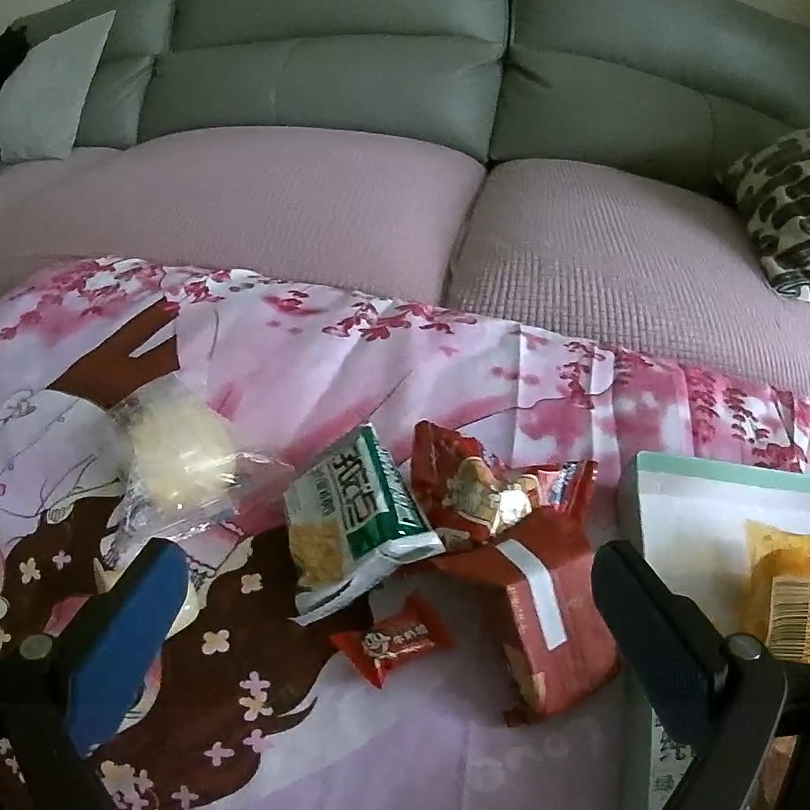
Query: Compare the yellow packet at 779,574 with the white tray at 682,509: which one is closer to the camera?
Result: yellow packet
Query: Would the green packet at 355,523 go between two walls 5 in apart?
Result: yep
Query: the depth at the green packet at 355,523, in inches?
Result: 7.1
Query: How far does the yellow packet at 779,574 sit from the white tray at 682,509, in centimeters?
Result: 7.3
